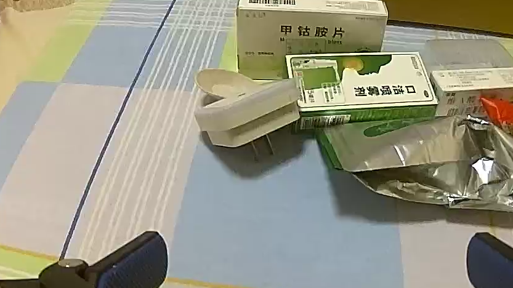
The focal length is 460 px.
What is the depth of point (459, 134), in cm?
30.3
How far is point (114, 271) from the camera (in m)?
0.10
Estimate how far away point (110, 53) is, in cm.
41.3
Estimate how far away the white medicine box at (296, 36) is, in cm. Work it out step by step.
True size ~ 12.2 cm
Opposite edges: (236, 36), (383, 36)
Apparent size = 383 - 236 = 147 px
Distance from the camera = focal length * true size / apparent size = 460 * 12.2 / 147 = 38.2 cm
